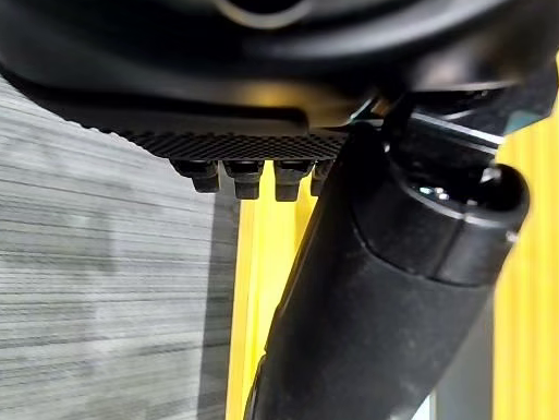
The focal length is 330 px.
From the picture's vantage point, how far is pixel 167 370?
0.632 m

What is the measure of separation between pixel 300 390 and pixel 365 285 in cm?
3.4

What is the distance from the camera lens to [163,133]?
0.075 meters

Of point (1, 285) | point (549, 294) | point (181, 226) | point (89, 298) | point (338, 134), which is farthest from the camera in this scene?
point (181, 226)

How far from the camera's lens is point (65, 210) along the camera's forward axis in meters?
0.543

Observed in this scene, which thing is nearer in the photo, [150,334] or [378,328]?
[378,328]

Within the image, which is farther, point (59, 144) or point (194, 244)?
point (194, 244)

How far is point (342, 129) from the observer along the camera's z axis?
72mm

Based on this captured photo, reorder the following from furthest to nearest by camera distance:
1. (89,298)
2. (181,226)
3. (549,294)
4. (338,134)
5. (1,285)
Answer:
(181,226) → (89,298) → (1,285) → (549,294) → (338,134)

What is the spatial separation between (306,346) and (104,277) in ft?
1.957

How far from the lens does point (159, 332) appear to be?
2.066 feet

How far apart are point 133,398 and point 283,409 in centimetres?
64.4

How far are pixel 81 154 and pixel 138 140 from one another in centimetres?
57.5

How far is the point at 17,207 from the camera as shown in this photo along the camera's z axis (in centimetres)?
50.4

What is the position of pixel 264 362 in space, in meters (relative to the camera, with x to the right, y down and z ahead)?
(-0.004, 0.042, 0.088)

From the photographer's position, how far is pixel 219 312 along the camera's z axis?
0.719m

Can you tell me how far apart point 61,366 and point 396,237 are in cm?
64.5

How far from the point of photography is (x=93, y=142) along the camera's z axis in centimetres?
57.8

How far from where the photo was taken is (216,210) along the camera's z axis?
2.399ft

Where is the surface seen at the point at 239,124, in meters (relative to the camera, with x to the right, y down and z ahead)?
(-0.008, -0.017, 0.065)

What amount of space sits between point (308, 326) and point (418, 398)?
1.18 inches

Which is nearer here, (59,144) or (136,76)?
(136,76)

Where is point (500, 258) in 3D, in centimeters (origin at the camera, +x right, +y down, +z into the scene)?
(4.1, 0.9, 6.2)
